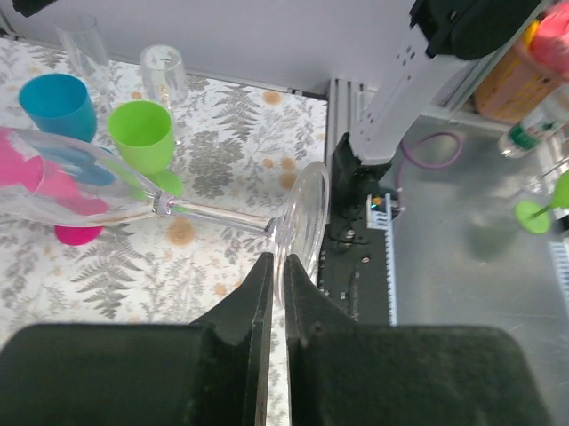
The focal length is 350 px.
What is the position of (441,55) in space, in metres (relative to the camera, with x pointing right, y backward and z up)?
(0.157, -0.348, 0.165)

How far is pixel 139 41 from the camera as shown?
0.757 meters

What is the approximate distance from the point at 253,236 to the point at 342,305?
0.189 meters

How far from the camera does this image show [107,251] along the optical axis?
0.546 metres

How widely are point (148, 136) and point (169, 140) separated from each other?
6.2 centimetres

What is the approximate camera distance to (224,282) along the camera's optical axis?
0.554 metres

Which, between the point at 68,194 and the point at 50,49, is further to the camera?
the point at 50,49

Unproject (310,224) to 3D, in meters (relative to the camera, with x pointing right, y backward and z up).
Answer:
(0.012, -0.171, -0.003)

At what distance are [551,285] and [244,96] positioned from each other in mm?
715

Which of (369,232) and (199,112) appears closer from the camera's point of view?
(369,232)

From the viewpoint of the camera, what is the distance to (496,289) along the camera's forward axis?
0.624 m

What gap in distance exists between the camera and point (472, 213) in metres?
0.694

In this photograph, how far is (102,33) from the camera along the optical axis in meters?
0.744

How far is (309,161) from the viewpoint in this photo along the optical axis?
69.1cm

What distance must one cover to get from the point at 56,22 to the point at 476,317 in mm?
798

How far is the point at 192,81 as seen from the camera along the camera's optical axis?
0.740 m

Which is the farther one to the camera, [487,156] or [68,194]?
[487,156]

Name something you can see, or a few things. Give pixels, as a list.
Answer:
- clear wine glass [214,214]
